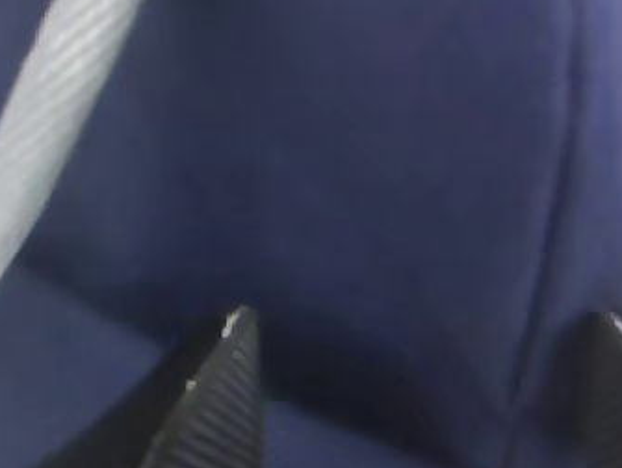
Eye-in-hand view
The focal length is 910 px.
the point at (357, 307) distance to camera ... 0.12 m
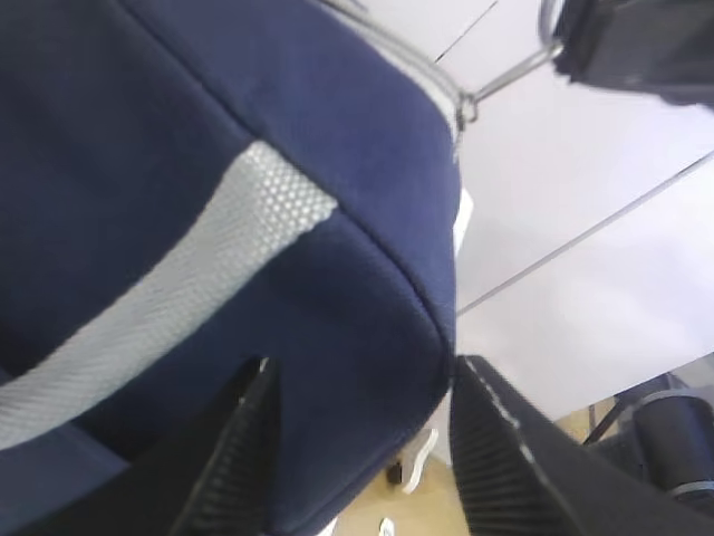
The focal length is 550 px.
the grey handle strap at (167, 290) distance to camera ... 0.12 m
